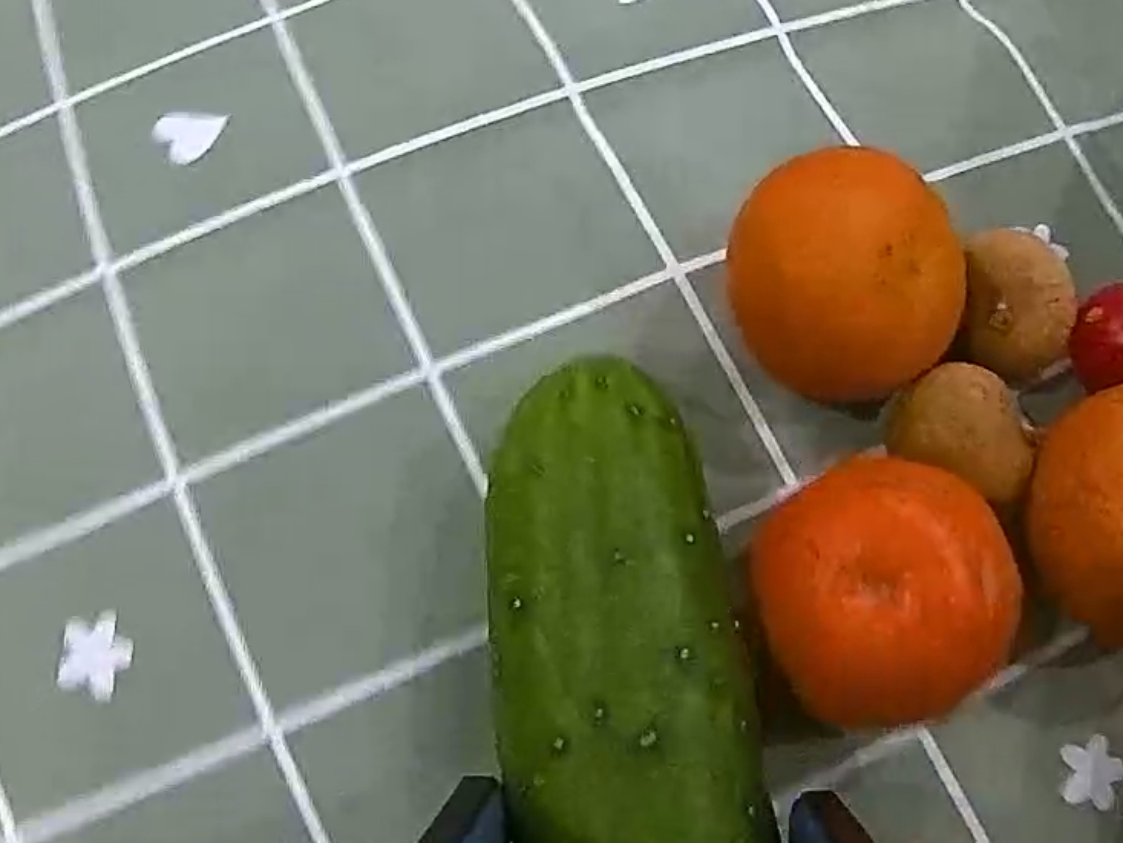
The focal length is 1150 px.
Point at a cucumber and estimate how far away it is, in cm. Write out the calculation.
Pixel: (630, 731)
Edges: (500, 777), (761, 733)
Apparent size = √((761 - 500)² + (777 - 733)²) = 265 px
Real size ≈ 3.5 cm
Distance from the camera = focal length · real size / apparent size = 1150 · 3.5 / 265 = 15.2 cm
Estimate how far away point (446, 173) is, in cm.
21.0
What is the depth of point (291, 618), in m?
0.183
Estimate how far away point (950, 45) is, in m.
0.237
